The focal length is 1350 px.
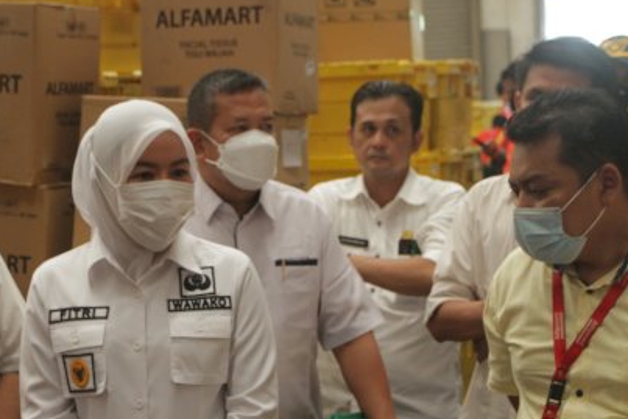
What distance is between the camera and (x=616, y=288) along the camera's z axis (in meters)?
2.38

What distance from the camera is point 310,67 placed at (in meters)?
4.30

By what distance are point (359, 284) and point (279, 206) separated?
0.27 m

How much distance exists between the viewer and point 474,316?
9.78 ft

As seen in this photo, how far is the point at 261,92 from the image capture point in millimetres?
3327

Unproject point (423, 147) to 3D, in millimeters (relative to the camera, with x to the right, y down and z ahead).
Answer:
(474, -271, 5900)

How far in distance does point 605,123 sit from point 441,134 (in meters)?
3.59

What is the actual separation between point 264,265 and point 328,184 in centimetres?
136

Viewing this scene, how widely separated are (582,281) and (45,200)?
200 centimetres

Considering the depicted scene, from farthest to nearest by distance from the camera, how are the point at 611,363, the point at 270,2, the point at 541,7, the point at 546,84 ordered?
the point at 541,7 → the point at 270,2 → the point at 546,84 → the point at 611,363

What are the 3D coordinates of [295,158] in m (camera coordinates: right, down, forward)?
(-0.06, -0.16, 4.20)

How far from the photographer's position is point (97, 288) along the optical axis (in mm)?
2499

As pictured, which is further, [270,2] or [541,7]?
[541,7]

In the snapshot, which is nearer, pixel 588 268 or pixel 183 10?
pixel 588 268

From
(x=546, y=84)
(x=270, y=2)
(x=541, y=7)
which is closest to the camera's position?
(x=546, y=84)

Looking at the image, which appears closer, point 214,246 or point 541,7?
point 214,246

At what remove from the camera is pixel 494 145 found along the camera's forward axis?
647 centimetres

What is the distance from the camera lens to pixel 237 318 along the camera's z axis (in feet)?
8.33

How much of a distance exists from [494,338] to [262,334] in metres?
0.44

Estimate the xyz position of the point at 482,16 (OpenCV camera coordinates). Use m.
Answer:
(1.42, -1.64, 11.52)

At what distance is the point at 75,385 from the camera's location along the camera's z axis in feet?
8.02

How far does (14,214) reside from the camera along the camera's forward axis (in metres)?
4.01

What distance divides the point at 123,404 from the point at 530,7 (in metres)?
9.44
